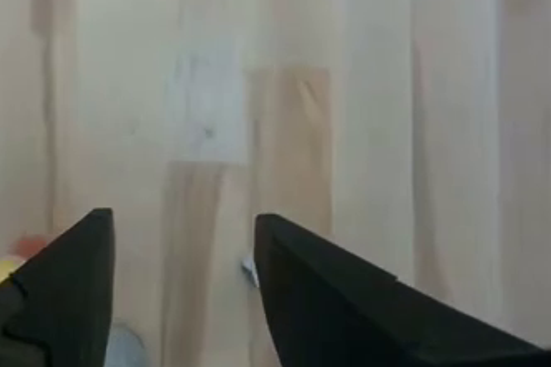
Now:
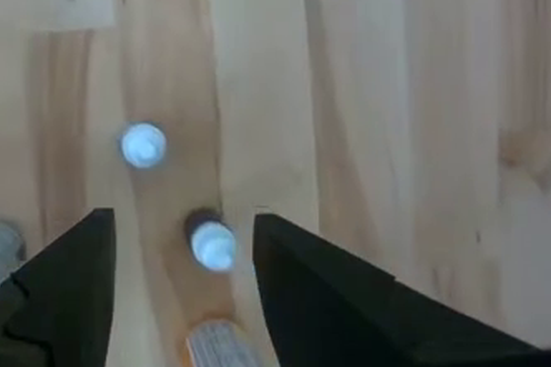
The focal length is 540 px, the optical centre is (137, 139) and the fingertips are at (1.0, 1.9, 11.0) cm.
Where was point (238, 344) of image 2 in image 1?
out of view
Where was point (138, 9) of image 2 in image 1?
[267, 151]
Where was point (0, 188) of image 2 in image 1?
[128, 297]
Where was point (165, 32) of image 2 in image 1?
[289, 172]
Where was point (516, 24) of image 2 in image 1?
out of view
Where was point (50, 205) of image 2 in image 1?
[171, 318]
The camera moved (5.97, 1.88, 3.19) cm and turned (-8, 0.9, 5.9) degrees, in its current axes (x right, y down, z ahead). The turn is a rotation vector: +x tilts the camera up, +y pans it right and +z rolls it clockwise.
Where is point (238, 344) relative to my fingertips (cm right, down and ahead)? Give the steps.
Match in image 1: out of view, so can't triangulate
Depth: about 23.0 cm
Right of the camera = (x - centre x) * depth / focal length = (238 - 137) * 23.0 / 540 = 4.3 cm
Down from the camera = (y - centre y) * depth / focal length = (344 - 139) * 23.0 / 540 = 8.7 cm
Offset = (right, down, depth) - fingertips = (4.3, 8.7, 23.0) - (1.0, 1.9, 11.0) = (3.3, 6.8, 12.0) cm
Between the fingers? no
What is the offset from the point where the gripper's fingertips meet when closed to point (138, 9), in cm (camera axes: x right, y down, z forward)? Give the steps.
Match in image 1: (267, 151)
Lens distortion: small
Without the rotation = (267, 151) rotated by (8, -0.9, -5.9) degrees = (256, 62)
Disparity in x = 256 - 138 = 118 px
Pixels from centre = 256 - 137 = 119 px
Depth = (focal length * move right - pixels from centre * move ahead) / disparity = (540 * 5.97 - 119 * 3.19) / 118 = (3223.8 - 379.61) / 118 = 2844.19 / 118 = 24.1 cm
Right of the camera = (x - centre x) * depth / focal length = (138 - 137) * 24.1 / 540 = 0.0 cm
Down from the camera = (y - centre y) * depth / focal length = (9 - 139) * 24.1 / 540 = -5.8 cm
Offset = (right, down, depth) - fingertips = (0.0, -5.8, 24.1) - (1.0, 1.9, 11.0) = (-1.0, -7.7, 13.1) cm
Between the fingers? no
